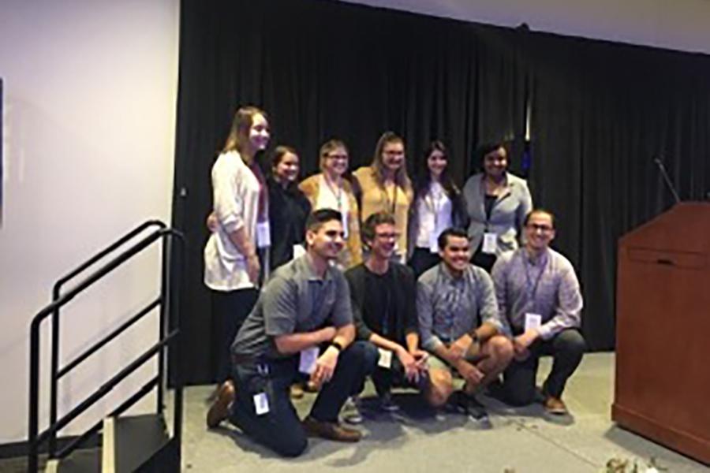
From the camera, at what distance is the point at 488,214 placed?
14.1 ft

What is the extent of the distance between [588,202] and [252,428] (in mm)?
3312

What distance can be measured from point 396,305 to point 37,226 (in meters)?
1.77

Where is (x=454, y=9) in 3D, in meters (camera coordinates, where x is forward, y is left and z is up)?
(4.81, -0.68, 1.56)

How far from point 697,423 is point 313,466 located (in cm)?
164

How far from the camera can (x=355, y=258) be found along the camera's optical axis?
3.96 meters

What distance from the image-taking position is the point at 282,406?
10.3 ft

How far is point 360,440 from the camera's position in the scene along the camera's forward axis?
3.29 metres

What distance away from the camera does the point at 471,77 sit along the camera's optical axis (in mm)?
4812

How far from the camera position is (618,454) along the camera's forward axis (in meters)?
3.13

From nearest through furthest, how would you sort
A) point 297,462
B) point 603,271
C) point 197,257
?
point 297,462
point 197,257
point 603,271

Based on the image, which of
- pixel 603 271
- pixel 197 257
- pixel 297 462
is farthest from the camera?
pixel 603 271

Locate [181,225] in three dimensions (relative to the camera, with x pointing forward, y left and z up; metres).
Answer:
(3.96, 0.98, 0.06)

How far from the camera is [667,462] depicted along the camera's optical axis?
119 inches

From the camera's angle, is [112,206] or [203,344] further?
[203,344]

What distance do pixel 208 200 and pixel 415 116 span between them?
1.49m

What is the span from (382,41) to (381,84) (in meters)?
0.28

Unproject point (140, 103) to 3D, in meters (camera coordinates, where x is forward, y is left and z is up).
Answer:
(3.42, 1.04, 0.65)

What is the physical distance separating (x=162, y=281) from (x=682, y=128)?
4338 millimetres

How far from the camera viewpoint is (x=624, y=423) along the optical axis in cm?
345

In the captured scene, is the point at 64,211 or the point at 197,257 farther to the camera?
the point at 197,257

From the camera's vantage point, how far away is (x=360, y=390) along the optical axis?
3547 millimetres
